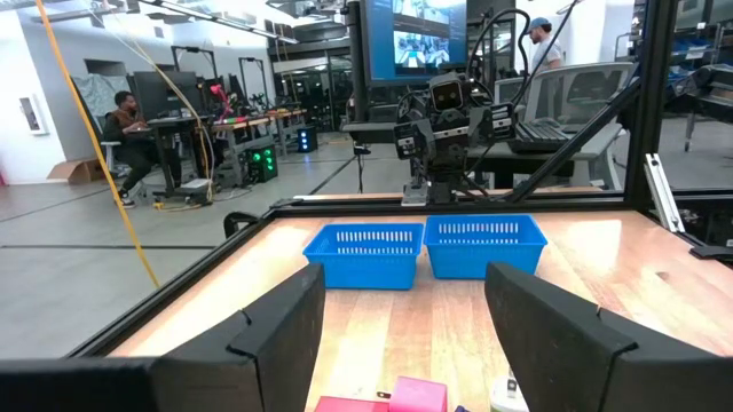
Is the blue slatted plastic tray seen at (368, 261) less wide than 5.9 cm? nope
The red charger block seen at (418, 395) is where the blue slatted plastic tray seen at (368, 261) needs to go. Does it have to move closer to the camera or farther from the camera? closer
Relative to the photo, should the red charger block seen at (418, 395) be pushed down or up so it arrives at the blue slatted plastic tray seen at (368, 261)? up
